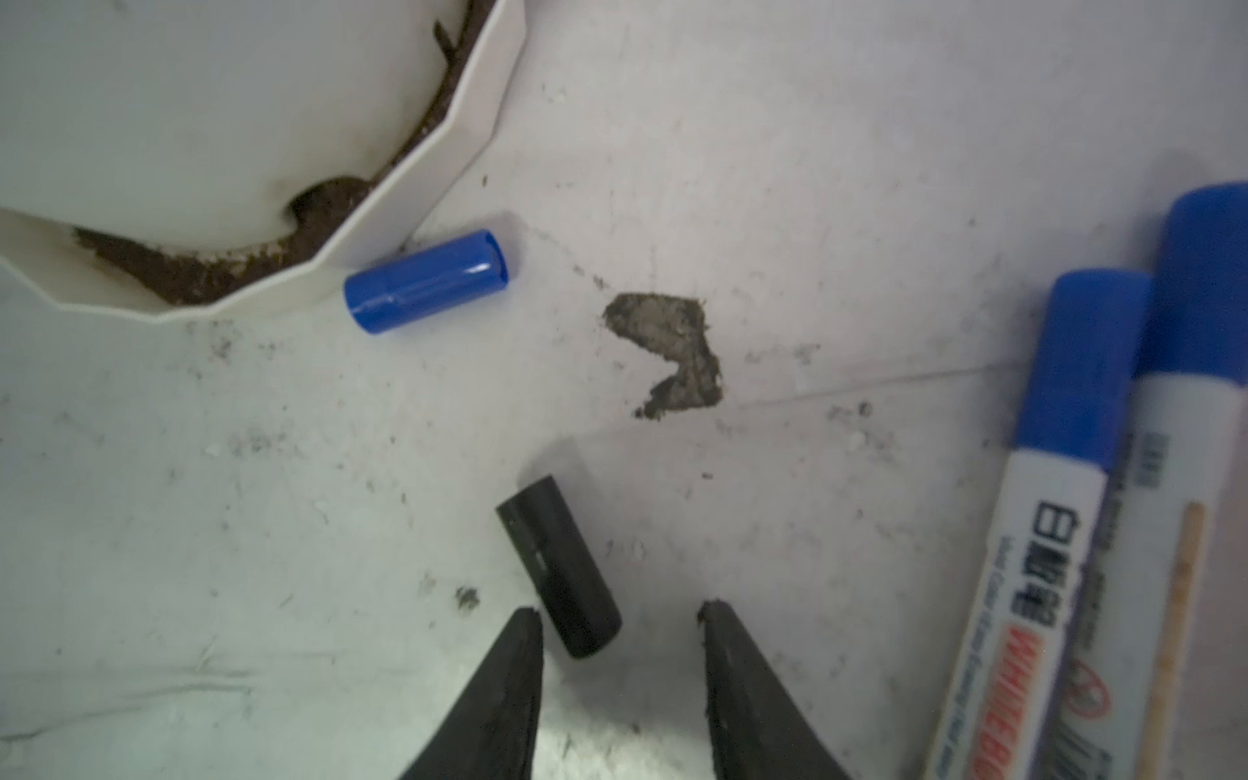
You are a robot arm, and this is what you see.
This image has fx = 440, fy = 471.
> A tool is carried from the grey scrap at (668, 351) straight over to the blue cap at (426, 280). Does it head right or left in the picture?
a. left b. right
a
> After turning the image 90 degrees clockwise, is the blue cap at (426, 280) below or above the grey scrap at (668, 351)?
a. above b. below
a
